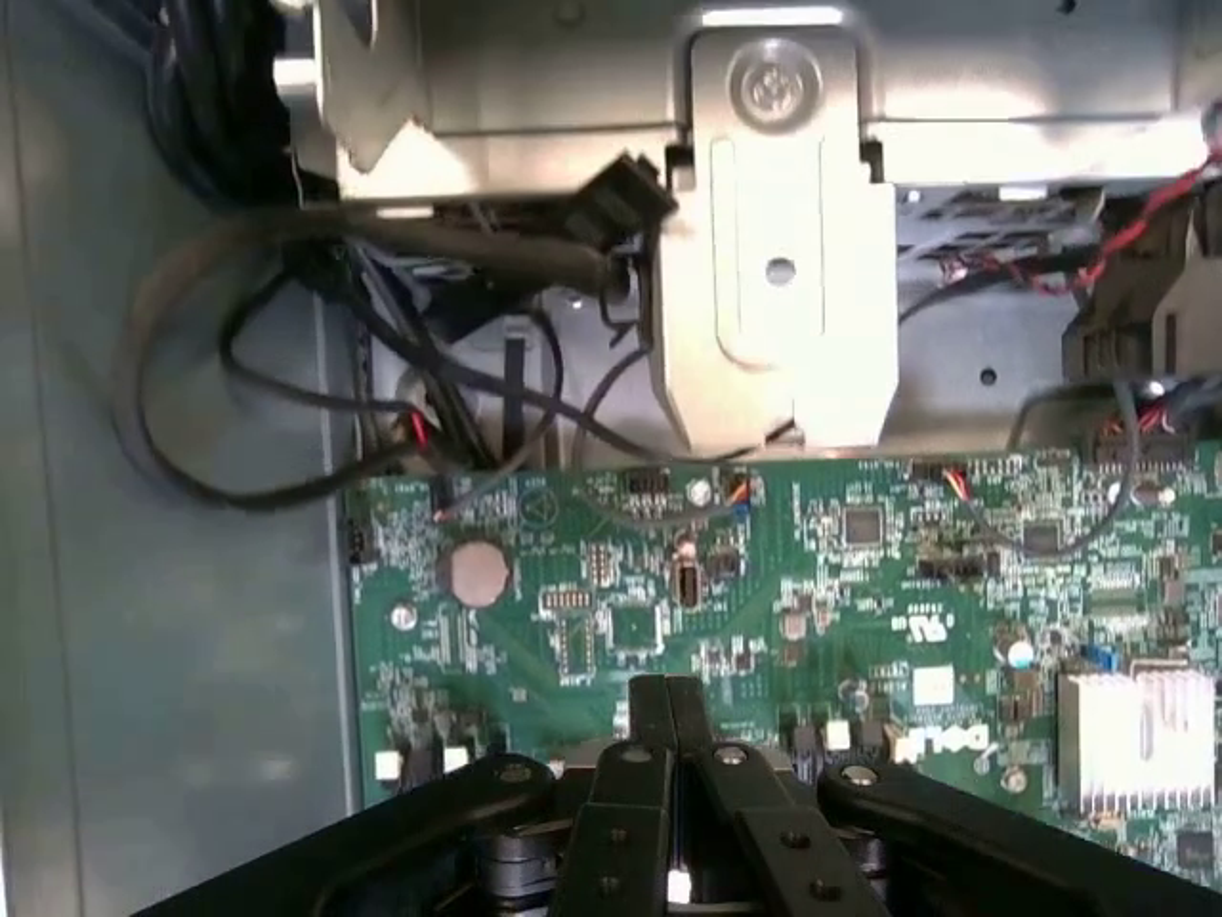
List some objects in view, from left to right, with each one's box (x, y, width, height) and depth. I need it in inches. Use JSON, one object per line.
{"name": "green circuit board", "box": [348, 443, 874, 445], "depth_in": 9.5}
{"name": "metal screw", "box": [390, 604, 28, 28], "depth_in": 9.3}
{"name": "metal screw", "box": [498, 764, 33, 19], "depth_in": 4.0}
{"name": "black plastic connector", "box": [558, 155, 120, 97], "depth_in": 5.7}
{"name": "silver metal bracket", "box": [653, 25, 244, 428], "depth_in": 6.0}
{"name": "metal screw", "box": [685, 478, 27, 30], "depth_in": 9.3}
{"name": "metal screw", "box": [714, 745, 33, 21], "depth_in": 4.3}
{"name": "metal screw", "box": [842, 766, 36, 21], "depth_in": 3.9}
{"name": "black cable", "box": [897, 246, 201, 81], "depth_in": 8.4}
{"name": "black cable", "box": [960, 380, 180, 180], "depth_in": 8.1}
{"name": "red wire", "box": [978, 147, 244, 149], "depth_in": 6.4}
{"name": "silver heat sink", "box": [1058, 671, 158, 143], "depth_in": 9.3}

